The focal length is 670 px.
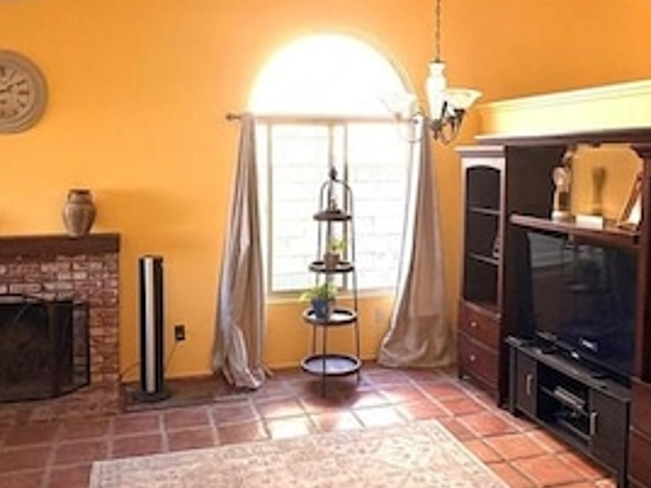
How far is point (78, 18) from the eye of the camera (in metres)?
4.49

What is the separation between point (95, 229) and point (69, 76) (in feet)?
3.50

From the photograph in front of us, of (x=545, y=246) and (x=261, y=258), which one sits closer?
(x=545, y=246)

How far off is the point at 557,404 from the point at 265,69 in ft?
9.84

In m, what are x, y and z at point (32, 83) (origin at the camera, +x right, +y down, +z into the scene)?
(-1.97, -1.09, 4.44)

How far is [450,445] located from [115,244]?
2.52 meters

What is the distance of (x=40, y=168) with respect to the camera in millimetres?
4546

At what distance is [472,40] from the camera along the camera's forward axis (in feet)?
17.2

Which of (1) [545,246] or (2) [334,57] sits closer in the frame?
(1) [545,246]

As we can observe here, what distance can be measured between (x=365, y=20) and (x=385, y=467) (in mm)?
3192

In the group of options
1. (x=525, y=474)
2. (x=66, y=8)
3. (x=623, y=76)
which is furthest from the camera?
(x=623, y=76)

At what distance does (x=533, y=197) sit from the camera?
4.34m

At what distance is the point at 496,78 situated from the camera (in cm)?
534

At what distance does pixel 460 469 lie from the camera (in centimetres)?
359

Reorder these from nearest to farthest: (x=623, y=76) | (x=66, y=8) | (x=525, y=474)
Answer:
(x=525, y=474), (x=66, y=8), (x=623, y=76)

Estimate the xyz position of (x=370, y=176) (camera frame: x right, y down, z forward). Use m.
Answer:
(0.36, -0.56, 5.29)

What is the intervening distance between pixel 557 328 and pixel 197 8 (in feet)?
10.7

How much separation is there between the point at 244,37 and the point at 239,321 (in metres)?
2.06

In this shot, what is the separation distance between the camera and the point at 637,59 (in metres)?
5.64

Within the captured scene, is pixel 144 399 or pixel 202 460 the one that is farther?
pixel 144 399

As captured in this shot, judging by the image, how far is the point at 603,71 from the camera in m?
5.60

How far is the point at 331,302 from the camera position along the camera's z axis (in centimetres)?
484

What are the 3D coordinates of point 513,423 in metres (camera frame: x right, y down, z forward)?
(1.16, 1.09, 4.21)
